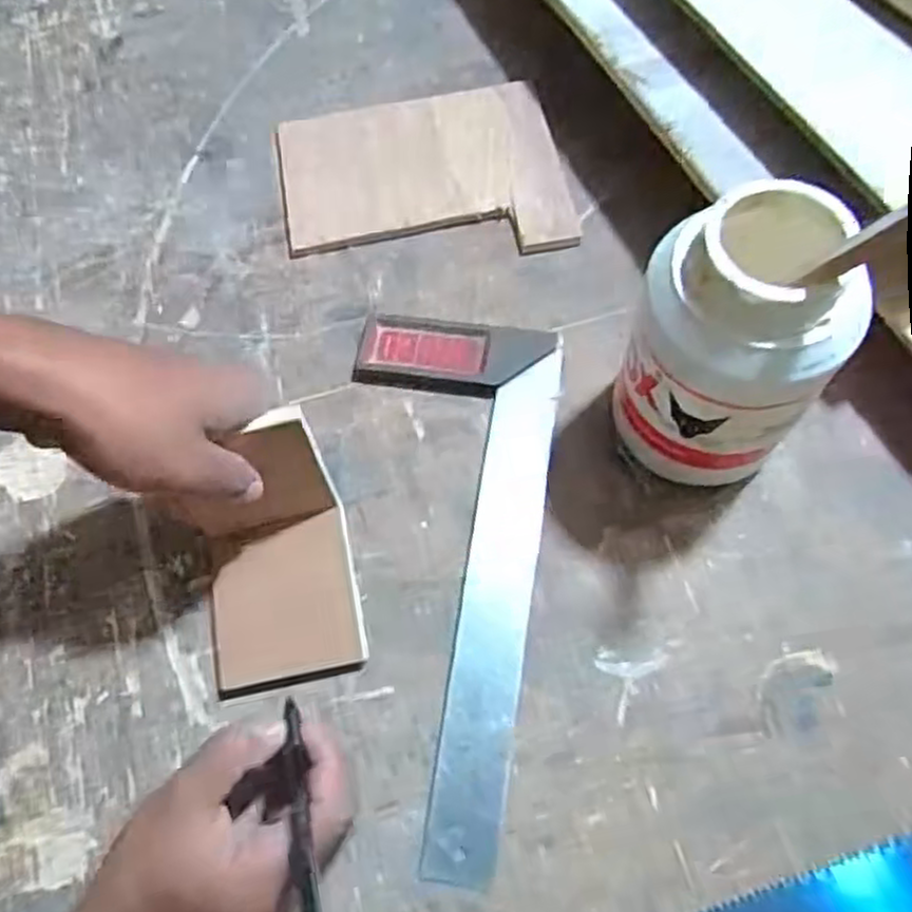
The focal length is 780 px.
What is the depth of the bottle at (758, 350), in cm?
38.5
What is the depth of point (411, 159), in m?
0.532
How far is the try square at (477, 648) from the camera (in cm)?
43.3
